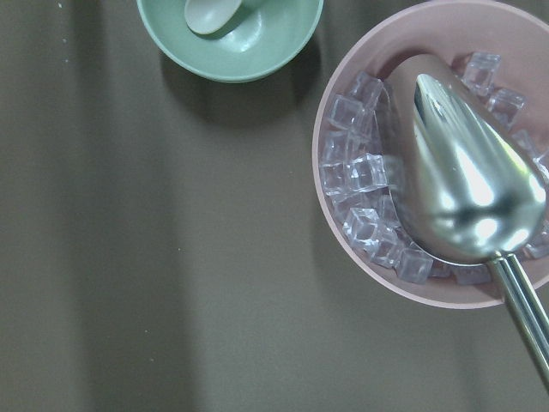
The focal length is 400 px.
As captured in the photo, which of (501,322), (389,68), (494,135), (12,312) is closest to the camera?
(494,135)

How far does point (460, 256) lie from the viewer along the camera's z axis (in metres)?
0.257

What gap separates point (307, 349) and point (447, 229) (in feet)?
0.541

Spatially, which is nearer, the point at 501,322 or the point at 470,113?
the point at 470,113

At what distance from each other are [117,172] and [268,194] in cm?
13.0

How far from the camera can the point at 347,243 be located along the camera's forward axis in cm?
25.4

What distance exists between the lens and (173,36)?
0.310 m

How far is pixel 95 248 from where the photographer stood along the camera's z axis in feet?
1.098

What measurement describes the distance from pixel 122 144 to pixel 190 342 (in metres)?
0.177

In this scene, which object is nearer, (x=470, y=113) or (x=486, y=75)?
(x=470, y=113)

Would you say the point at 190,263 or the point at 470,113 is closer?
the point at 470,113

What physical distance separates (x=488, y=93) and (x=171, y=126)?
0.831ft

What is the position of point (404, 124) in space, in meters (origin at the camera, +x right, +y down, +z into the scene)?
(0.088, -0.055, 0.272)

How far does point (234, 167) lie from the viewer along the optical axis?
1.116 ft

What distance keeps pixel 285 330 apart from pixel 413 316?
11.4cm

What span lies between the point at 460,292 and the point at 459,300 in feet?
0.043

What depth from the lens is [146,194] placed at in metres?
0.337

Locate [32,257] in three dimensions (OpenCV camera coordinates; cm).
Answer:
(-20.4, 4.5, 33.2)

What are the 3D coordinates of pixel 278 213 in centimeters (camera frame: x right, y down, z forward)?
(0.2, 0.7, 34.2)

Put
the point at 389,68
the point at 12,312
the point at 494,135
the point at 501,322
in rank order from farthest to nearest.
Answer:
the point at 501,322
the point at 12,312
the point at 389,68
the point at 494,135

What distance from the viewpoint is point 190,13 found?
32.5 centimetres

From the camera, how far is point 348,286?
13.63 inches

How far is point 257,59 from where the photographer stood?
32.6cm
